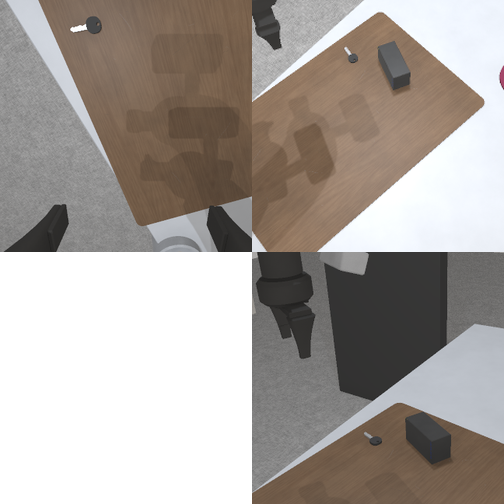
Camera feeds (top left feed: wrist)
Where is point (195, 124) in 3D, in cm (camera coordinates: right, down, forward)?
(10.2, -0.2, 28.9)

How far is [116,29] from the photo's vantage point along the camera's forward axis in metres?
0.26

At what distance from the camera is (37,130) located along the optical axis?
105.0 centimetres

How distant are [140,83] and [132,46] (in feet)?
0.15

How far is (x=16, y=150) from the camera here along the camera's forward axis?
1.09 m

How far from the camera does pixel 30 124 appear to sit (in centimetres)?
104.3

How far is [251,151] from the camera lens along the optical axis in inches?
11.59

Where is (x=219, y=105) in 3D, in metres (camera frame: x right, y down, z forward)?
(0.132, -0.028, 0.279)

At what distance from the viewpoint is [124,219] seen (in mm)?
1172

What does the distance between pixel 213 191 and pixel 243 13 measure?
9.99 inches

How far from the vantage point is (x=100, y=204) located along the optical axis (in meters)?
1.15

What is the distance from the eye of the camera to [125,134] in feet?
0.98

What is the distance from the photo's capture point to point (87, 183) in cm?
111.9

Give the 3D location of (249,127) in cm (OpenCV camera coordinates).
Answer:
(18.2, 0.3, 28.5)
